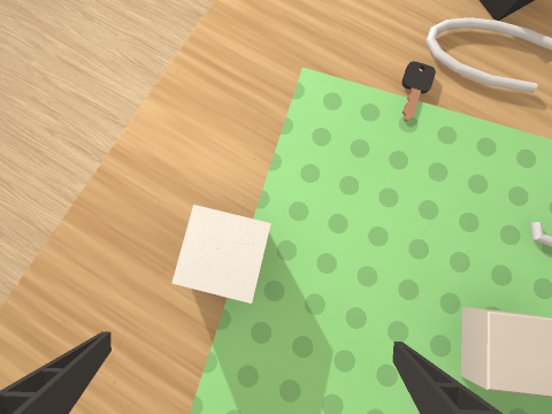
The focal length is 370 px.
<question>How should I move, left or right, to get my gripper in line with the key near column 416, row 85?</question>
<answer>Right.</answer>
<question>What move do the gripper fingers need, in their own frame, to reach the block near column 512, row 352? (Unit: inches)</question>
<answer>Right: 5.1 inches, down: 1.3 inches, forward: 2.4 inches.</answer>
<question>move needed by the fingertips to reach the cube near column 222, row 253, gripper frame
(Unit: inches)</question>
<answer>Left: 0.6 inches, up: 0.7 inches, forward: 2.3 inches.</answer>
